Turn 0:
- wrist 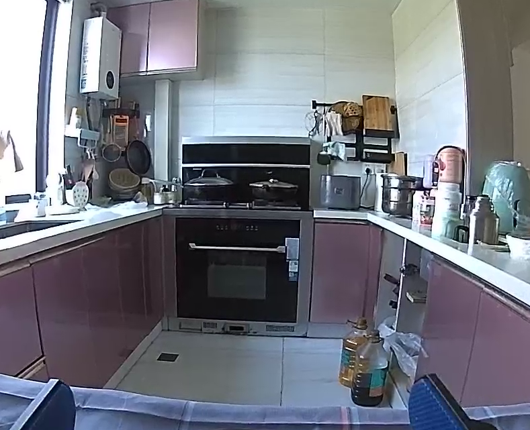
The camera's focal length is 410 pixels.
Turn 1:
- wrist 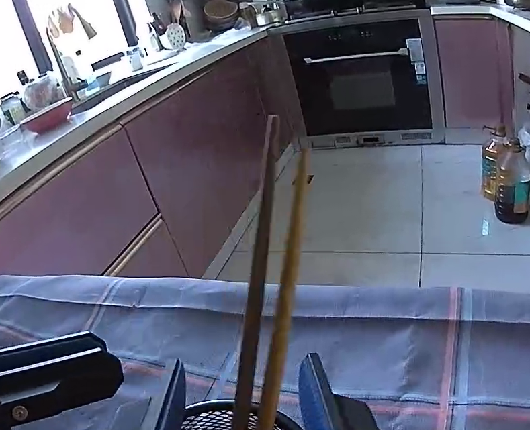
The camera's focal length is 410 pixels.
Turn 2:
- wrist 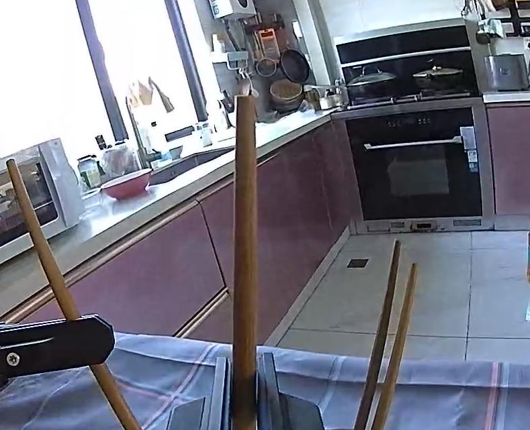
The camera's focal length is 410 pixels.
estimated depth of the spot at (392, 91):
2.30 m
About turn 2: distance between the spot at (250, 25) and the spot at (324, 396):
2.70 m
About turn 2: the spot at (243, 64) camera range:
2.51 m
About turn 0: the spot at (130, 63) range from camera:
2.60 m
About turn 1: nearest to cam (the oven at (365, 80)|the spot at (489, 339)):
the spot at (489, 339)
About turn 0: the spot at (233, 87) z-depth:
2.85 m
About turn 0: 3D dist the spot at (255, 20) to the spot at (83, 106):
1.36 m
